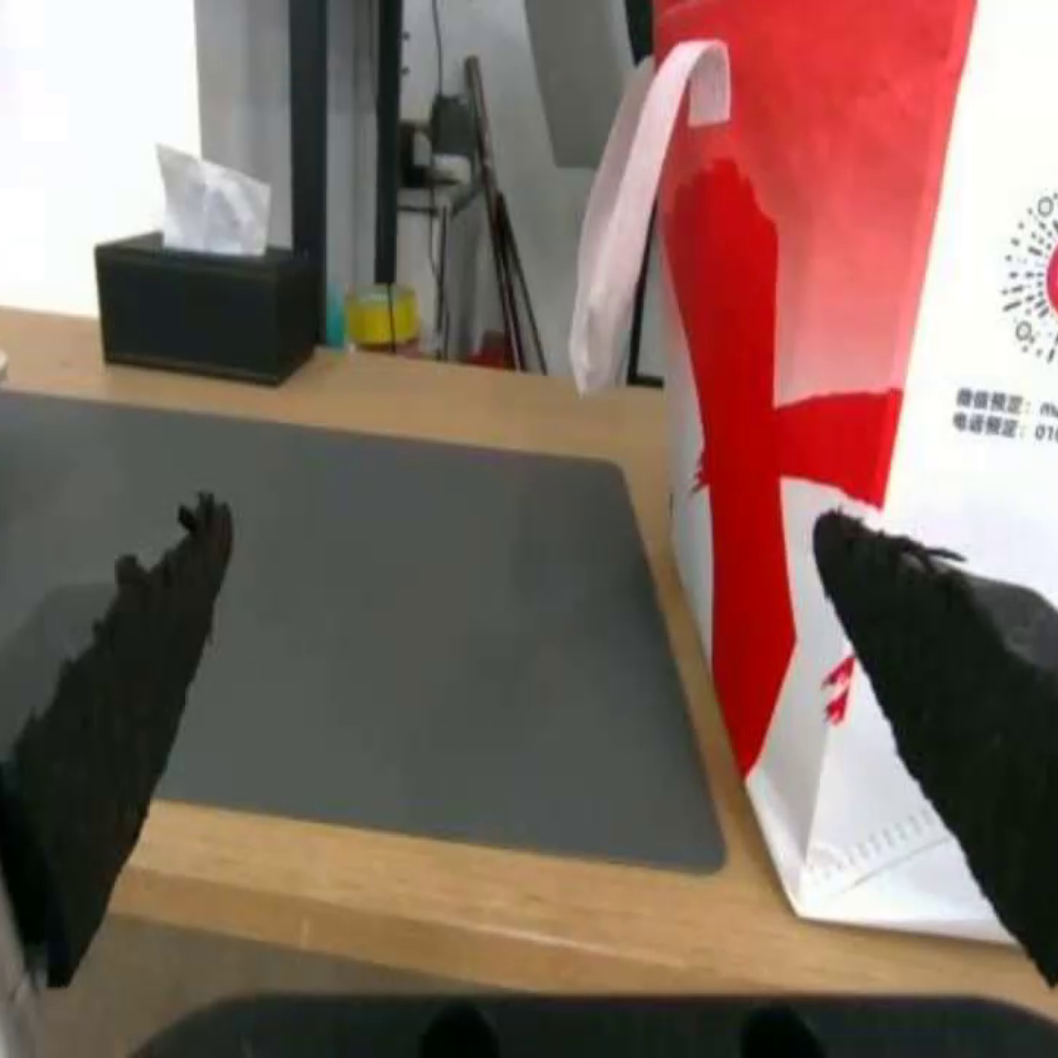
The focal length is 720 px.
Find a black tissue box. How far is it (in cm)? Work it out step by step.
Location: (204, 313)
Opposite edges: (99, 293), (319, 322)
Apparent size = √((319 - 99)² + (322 - 293)²) = 222 px
True size ≈ 23.2 cm
Distance = focal length × true size / apparent size = 720 × 23.2 / 222 = 75.2 cm
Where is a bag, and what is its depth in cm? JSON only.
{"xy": [916, 193], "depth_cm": 23.1}
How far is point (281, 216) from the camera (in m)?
1.083
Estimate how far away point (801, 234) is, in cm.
26.0
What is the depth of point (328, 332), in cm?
116.0
